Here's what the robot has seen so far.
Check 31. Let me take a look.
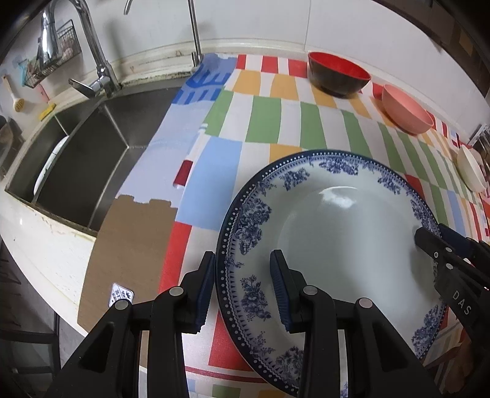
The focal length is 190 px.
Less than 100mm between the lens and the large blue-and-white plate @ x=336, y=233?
no
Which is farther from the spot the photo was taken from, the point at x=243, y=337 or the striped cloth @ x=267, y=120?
Of the pair the point at x=243, y=337 and the striped cloth @ x=267, y=120, the one farther out is the striped cloth @ x=267, y=120.
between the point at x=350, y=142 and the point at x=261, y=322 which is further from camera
Of the point at x=350, y=142 and the point at x=261, y=322, the camera is farther from the point at x=350, y=142.
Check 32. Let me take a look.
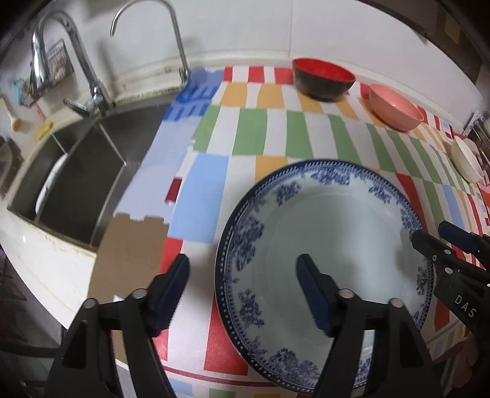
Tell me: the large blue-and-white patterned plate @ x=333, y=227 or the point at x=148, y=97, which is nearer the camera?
Of the large blue-and-white patterned plate @ x=333, y=227 and the point at x=148, y=97, the lower depth value goes to the large blue-and-white patterned plate @ x=333, y=227.
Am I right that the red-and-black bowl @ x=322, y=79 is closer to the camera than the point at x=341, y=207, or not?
no
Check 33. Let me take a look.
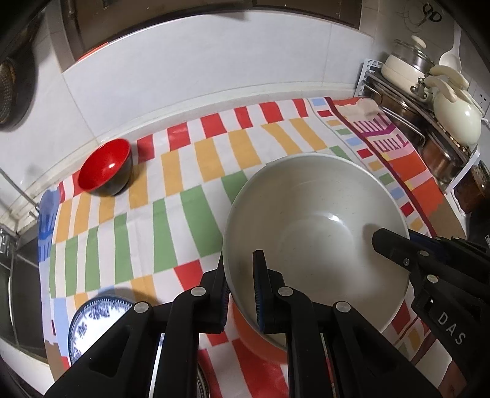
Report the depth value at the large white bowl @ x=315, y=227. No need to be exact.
The photo places the large white bowl @ x=315, y=227 at a depth of 138mm.
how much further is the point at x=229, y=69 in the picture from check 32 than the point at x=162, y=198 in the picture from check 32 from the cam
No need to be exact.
The offset in depth of the point at x=229, y=69 in the picture from check 32 relative to the point at x=162, y=198 in the picture from check 32 is 129mm.
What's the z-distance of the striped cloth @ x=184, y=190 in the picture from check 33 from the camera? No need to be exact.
The camera sees the striped cloth @ x=184, y=190 in the picture from check 33 at a depth of 268mm.
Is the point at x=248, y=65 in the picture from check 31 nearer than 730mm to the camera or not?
yes
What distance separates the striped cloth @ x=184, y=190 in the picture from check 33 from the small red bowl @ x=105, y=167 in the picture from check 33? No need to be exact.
Taking depth into account, the striped cloth @ x=184, y=190 in the picture from check 33 and the small red bowl @ x=105, y=167 in the picture from check 33 are 169mm apart.
